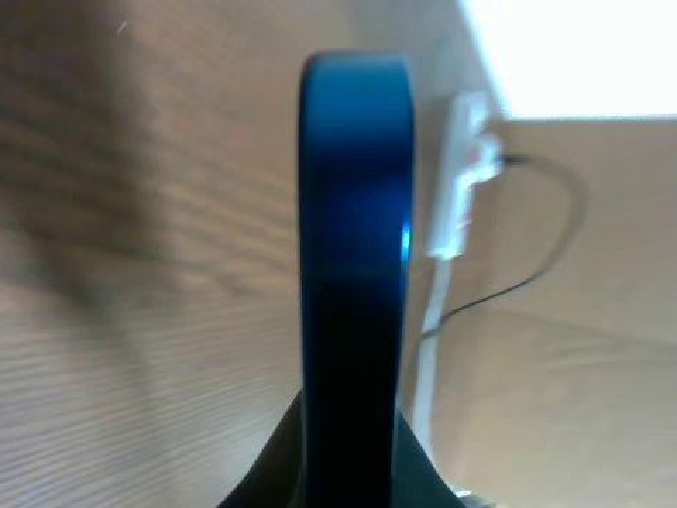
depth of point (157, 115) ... 0.189 meters
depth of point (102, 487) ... 0.192 meters
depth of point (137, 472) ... 0.208 meters
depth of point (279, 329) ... 0.298 meters
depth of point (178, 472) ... 0.231 meters
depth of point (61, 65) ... 0.153 meters
